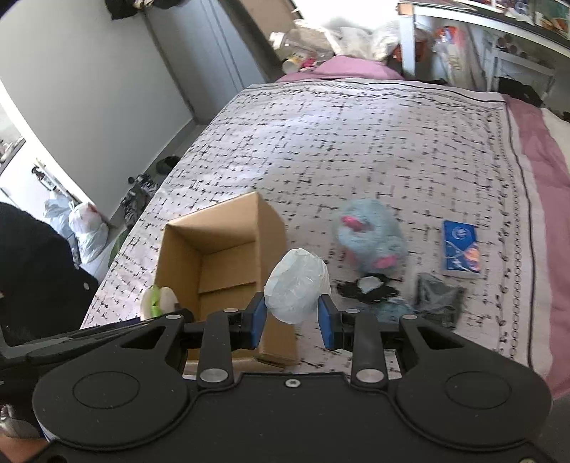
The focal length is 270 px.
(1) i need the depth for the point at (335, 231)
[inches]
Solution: 13 in.
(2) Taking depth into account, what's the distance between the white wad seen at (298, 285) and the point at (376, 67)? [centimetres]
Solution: 80 cm.
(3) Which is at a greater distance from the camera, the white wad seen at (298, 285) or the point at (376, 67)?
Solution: The point at (376, 67).
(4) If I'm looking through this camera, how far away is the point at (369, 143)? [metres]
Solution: 0.48 m.
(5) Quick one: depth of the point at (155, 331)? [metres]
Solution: 0.08 m.
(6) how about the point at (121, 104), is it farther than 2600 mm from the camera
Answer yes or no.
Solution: No.
